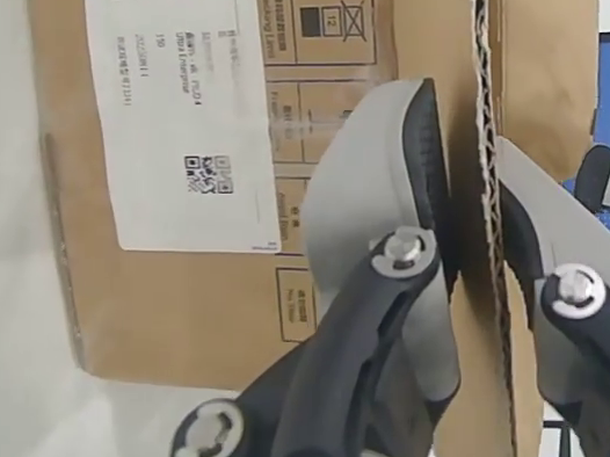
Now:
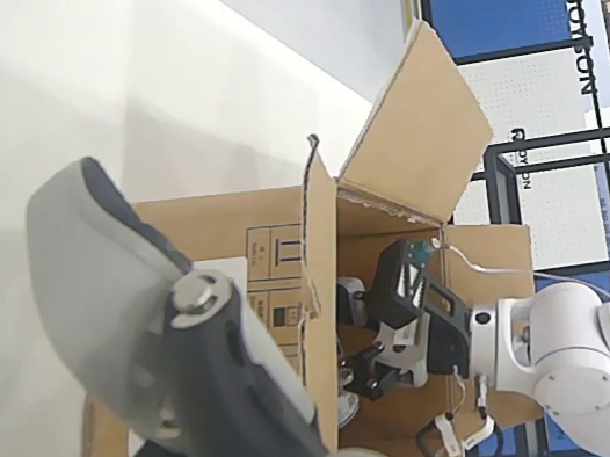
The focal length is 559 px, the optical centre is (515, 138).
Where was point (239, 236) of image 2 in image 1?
out of view
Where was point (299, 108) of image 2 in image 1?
out of view
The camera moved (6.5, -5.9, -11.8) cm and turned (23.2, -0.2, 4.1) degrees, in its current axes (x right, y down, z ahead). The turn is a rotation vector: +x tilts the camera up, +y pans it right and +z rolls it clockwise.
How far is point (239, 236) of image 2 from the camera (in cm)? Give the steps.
In image 1: out of view, so can't triangulate
Depth by eye ≈ 33.6 cm
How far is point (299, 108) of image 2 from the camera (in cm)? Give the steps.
In image 1: out of view, so can't triangulate
Depth by eye ≈ 65.6 cm
